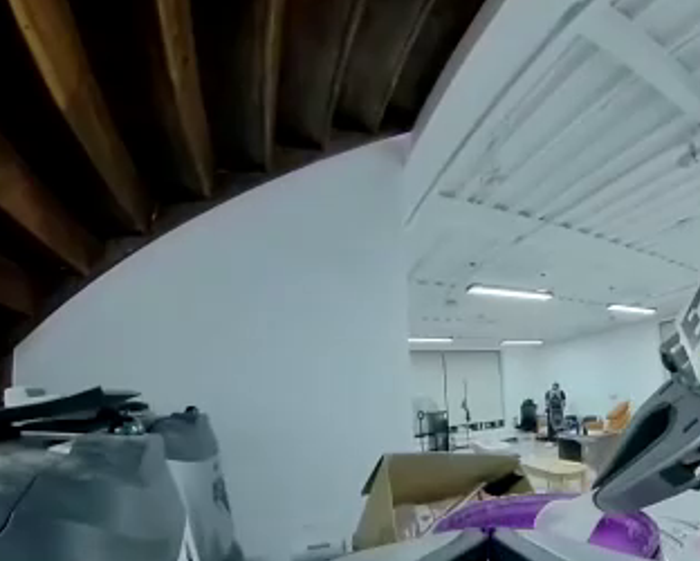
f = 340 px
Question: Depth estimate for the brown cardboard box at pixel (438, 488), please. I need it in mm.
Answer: The camera is 958mm from the brown cardboard box at pixel (438, 488).

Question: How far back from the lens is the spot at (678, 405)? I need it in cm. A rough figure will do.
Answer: It's about 13cm away.

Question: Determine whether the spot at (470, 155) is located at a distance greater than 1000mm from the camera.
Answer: Yes

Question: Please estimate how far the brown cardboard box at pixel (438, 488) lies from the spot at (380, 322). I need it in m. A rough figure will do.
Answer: approx 0.94m

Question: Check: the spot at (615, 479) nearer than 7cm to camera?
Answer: No

